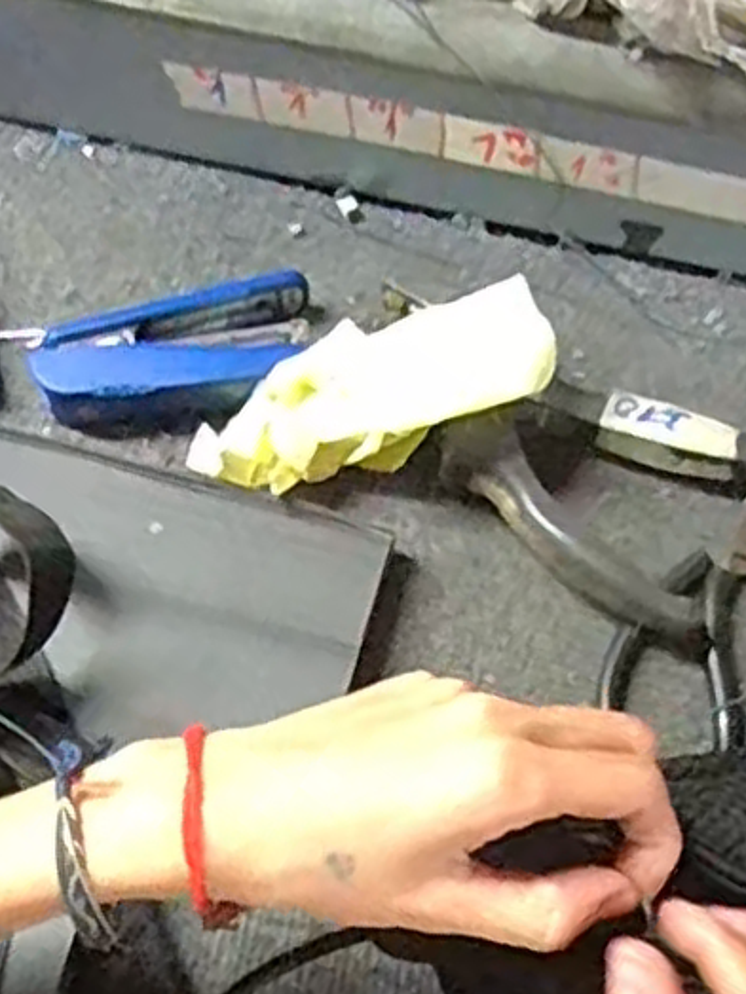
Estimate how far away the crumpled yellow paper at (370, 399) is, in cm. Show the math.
Edge pixels: (189, 469), (530, 287)
Actual span ≈ 14.1 cm
Apparent span = sqrt((530 - 189)^2 + (469 - 287)^2) = 387 px
Focal length ≈ 1200 px
Depth = focal length * actual span / apparent span = 1200 * 14.1 / 387 = 43.7 cm
